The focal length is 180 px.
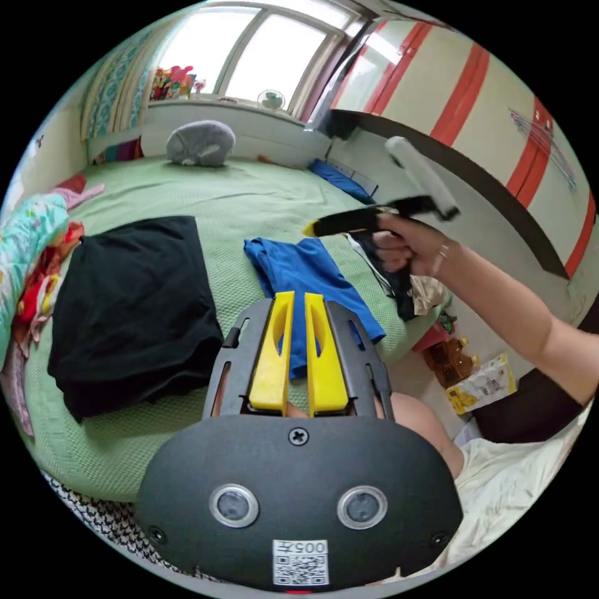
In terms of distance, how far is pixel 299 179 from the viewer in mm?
1332

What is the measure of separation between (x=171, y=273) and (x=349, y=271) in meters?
0.55

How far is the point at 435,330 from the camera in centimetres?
121.0

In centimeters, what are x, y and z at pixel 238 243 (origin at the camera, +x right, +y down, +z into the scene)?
(-19.5, -19.0, 49.8)

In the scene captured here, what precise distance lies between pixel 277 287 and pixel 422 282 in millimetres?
569

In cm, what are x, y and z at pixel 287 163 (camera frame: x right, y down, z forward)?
(-16.5, -166.0, 164.3)

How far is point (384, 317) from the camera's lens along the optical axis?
0.54 metres

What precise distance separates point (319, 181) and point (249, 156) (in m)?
0.80

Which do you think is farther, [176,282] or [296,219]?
[296,219]

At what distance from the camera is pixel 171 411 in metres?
0.21

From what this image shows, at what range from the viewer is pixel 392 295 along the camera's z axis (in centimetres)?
62.2

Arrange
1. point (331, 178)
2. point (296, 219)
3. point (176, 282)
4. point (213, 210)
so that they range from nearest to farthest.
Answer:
point (176, 282)
point (213, 210)
point (296, 219)
point (331, 178)

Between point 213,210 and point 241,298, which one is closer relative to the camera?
point 241,298

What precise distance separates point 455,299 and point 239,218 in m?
1.79

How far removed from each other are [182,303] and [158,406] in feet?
0.62

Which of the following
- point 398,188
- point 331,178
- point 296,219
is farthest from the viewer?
point 331,178

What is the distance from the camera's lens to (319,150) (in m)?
1.70

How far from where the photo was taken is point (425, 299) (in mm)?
554

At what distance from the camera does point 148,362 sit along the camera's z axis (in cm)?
19.3

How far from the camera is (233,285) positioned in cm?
40.8

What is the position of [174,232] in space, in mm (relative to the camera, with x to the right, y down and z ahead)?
(-327, -188, 356)

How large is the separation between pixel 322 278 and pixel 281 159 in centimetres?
191.7
